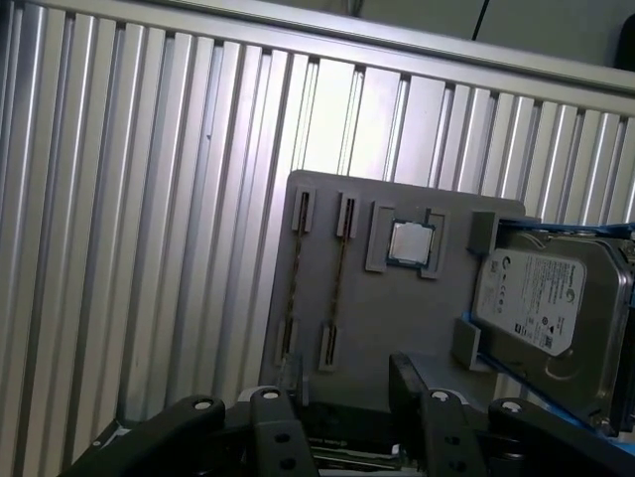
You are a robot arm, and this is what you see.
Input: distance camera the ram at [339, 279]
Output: 32.8 centimeters
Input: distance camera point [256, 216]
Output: 33.2 centimeters
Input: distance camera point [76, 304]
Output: 33.0 centimeters
